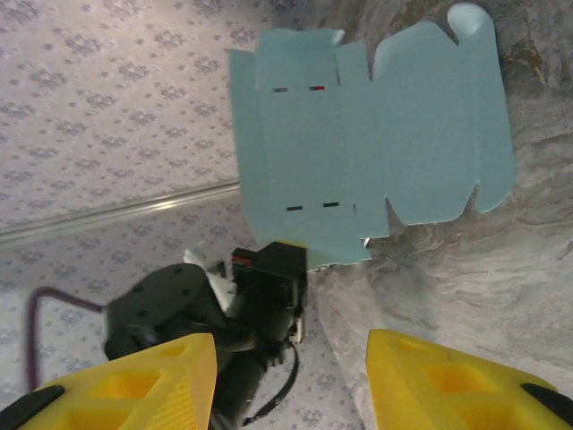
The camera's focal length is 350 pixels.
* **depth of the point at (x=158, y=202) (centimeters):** 97
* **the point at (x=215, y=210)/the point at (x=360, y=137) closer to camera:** point at (x=360, y=137)
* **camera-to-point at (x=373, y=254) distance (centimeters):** 59
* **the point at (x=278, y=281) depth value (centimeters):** 30
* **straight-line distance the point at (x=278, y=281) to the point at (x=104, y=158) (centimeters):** 64
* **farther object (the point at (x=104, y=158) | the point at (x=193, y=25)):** point at (x=104, y=158)
